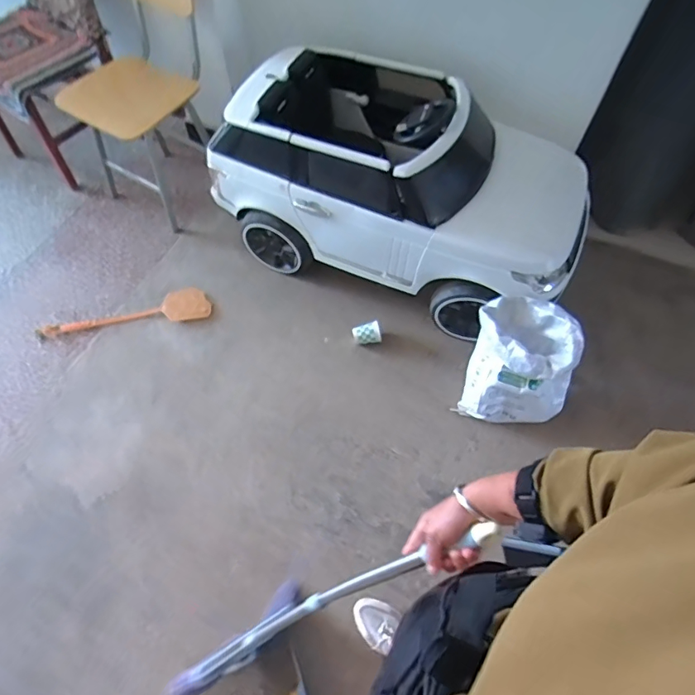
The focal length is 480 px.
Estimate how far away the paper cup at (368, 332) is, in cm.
155.7
